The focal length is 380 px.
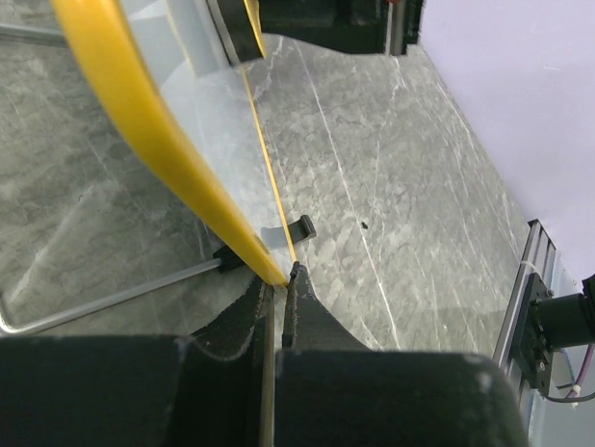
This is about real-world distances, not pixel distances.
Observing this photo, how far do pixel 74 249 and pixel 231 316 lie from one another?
0.409 ft

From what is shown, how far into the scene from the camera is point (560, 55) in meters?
0.601

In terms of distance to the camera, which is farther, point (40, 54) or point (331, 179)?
point (331, 179)

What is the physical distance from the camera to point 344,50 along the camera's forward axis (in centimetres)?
19.9

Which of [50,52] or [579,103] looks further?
[579,103]

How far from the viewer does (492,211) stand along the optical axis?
57.5 cm

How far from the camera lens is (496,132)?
697 mm

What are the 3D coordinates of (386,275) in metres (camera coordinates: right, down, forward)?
(0.079, 0.046, 0.333)

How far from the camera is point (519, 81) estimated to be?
0.647 meters

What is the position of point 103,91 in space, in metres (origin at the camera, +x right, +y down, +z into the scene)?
(-0.037, -0.025, 0.072)

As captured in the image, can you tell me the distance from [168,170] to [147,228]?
134mm

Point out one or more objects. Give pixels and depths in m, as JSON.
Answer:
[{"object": "thin metal rod", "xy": [109, 298], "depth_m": 0.180}]

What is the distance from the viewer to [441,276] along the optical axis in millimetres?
395

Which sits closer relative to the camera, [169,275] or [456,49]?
[169,275]

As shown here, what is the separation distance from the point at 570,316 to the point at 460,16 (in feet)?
1.719

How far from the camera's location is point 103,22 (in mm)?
67

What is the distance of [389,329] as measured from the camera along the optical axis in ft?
1.008

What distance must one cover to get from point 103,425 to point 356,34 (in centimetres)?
19.8
